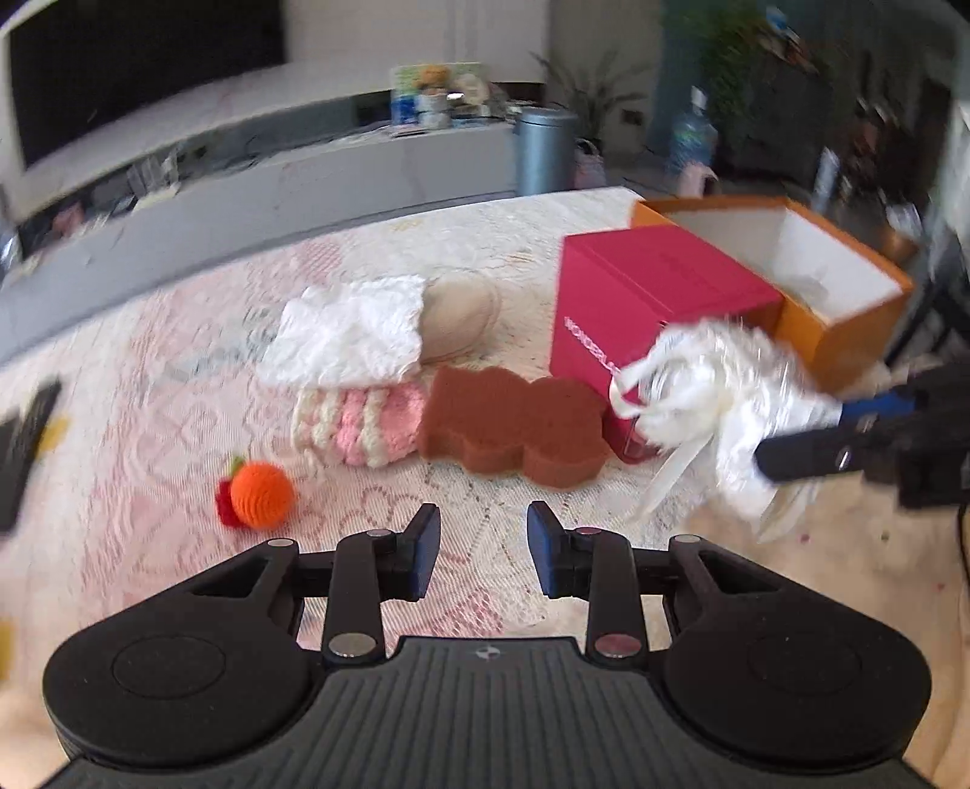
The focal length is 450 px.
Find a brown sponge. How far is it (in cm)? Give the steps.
Position in the image: (490, 420)
Edges: (425, 408), (605, 442)
Apparent size = sqrt((605 - 425)^2 + (442 - 408)^2) = 183 px
True size ≈ 11.2 cm
Distance = focal length * true size / apparent size = 450 * 11.2 / 183 = 27.5 cm
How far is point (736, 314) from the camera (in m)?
0.23
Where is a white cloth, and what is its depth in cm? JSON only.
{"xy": [351, 335], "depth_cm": 31.1}
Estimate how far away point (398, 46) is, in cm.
137.5
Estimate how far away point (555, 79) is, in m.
1.73
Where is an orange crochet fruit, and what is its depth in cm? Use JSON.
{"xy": [260, 491], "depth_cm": 24.0}
